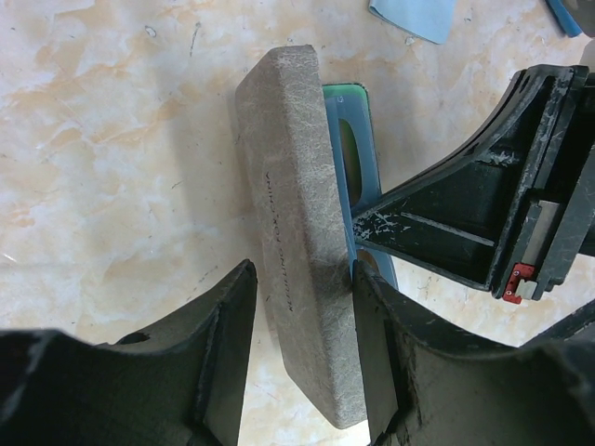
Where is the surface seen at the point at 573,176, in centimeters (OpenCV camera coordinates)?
(10.9, -1.9, 14.4)

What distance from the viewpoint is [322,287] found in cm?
14.3

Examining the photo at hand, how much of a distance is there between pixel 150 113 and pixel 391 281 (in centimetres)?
16.6

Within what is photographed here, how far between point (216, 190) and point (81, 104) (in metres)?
0.08

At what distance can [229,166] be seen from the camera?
0.21 metres

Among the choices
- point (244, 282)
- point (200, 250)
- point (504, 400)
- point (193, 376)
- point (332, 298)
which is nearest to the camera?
point (504, 400)

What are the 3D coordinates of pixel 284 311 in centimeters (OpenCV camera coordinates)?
(-0.9, 4.4, 18.1)

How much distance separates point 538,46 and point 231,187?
0.928ft

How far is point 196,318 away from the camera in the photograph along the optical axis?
0.287ft

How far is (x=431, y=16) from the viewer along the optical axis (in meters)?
0.25

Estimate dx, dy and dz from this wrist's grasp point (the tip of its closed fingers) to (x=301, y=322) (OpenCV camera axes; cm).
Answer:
(-0.1, 2.5, 1.3)

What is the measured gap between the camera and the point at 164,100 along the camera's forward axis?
7.58 inches

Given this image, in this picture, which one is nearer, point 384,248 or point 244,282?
point 244,282

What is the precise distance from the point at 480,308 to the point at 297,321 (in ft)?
0.64

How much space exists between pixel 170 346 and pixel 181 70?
0.17 m

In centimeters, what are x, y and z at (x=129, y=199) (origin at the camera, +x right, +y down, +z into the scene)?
(-9.0, -1.3, 18.9)

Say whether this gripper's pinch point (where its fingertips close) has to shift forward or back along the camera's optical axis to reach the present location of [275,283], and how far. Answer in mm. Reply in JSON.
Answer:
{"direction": "forward", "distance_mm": 34}

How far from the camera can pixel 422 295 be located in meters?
0.27

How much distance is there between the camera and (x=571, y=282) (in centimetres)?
33.4

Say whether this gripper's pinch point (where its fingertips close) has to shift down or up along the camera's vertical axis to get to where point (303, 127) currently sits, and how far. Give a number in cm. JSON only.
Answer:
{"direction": "up", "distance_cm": 5.5}

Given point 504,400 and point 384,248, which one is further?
point 384,248

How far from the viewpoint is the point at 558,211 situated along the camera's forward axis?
0.15 meters

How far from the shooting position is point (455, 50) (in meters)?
0.27

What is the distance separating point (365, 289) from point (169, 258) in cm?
12.4

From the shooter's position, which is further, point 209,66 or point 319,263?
point 209,66

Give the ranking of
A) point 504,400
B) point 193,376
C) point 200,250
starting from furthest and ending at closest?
point 200,250
point 193,376
point 504,400

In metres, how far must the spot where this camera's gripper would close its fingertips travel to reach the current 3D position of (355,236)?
0.06
